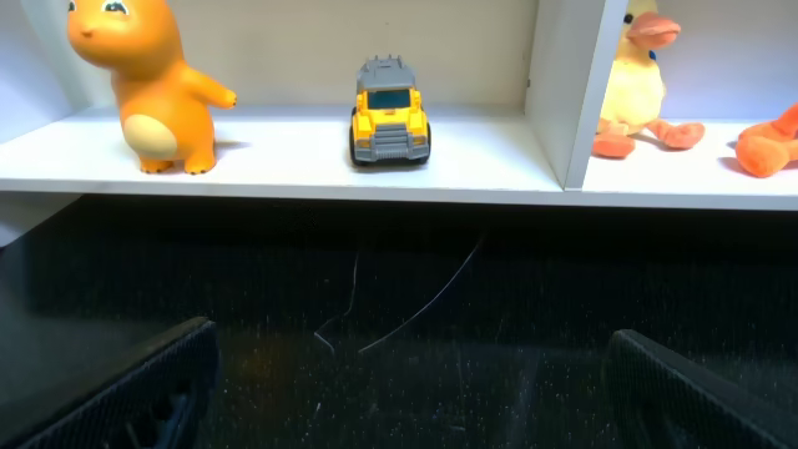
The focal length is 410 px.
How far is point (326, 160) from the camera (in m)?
0.341
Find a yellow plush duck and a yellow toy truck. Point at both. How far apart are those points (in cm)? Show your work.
Yellow plush duck: pixel (636, 87), depth ~ 32.3 cm
Yellow toy truck: pixel (389, 130), depth ~ 29.5 cm
Difference across the image ~ 20.3 cm
Depth difference = 32.3 - 29.5 = 2.8 cm
Distance = sqrt(difference across the image**2 + depth difference**2) = sqrt(20.3**2 + 2.8**2) = 20.5 cm
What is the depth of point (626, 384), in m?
0.089
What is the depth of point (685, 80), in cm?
39.1
